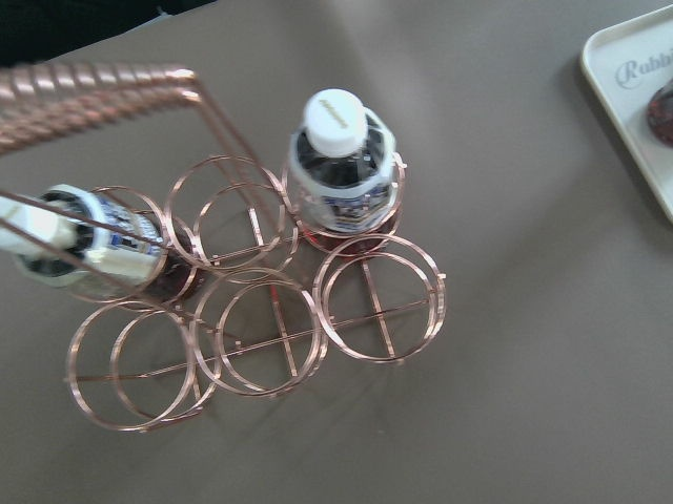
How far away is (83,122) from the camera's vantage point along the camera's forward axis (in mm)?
143

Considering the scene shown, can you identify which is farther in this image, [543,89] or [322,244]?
[543,89]

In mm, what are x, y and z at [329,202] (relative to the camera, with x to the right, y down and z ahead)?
(-4, -31, 289)

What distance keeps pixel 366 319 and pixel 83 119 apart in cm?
32.8

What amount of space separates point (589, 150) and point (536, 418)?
25.1cm

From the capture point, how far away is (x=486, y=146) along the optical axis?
0.467m

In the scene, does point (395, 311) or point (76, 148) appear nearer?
point (395, 311)

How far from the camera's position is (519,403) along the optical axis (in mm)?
415

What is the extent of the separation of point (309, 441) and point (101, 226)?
0.823 feet

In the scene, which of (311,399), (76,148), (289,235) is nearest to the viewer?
(311,399)

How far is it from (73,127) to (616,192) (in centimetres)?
45.3

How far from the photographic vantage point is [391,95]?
0.486 metres

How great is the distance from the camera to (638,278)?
1.412 feet

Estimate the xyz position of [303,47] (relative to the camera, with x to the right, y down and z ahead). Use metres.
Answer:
(-0.035, -0.214, 0.505)

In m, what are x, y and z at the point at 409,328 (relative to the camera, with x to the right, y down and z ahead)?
(0.065, 0.065, 0.436)

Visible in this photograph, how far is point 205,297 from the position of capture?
0.446 metres

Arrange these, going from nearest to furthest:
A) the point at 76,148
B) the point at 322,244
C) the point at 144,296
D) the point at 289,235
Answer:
the point at 144,296 → the point at 322,244 → the point at 289,235 → the point at 76,148

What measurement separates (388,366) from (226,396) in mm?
146

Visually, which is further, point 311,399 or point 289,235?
point 289,235

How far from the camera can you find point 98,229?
28.5 cm

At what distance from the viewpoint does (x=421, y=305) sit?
43.9cm

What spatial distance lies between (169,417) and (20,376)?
150 mm

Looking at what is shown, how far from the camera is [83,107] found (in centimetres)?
14.1
